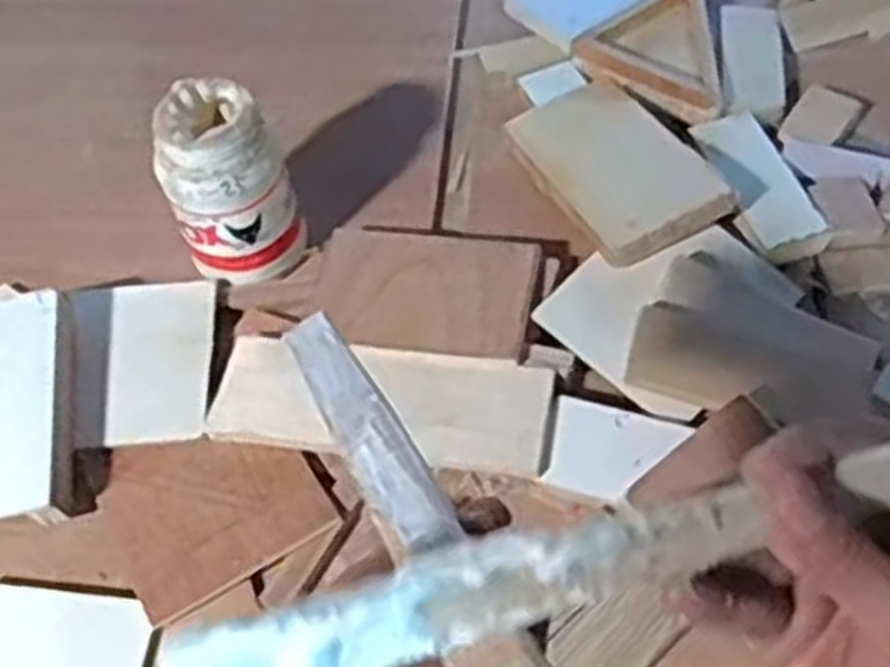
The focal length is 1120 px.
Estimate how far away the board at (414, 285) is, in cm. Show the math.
Edges: (315, 282), (533, 303)
True size ≈ 14.2 cm
Apparent size = sqrt((533 - 315)^2 + (303 - 282)^2) = 219 px
Distance = focal length * true size / apparent size = 1120 * 14.2 / 219 = 72.6 cm
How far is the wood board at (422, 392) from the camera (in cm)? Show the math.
Edges: (218, 385), (551, 424)
True size ≈ 20.4 cm
Apparent size = sqrt((551 - 218)^2 + (424 - 385)^2) = 335 px
Distance = focal length * true size / apparent size = 1120 * 20.4 / 335 = 68.2 cm
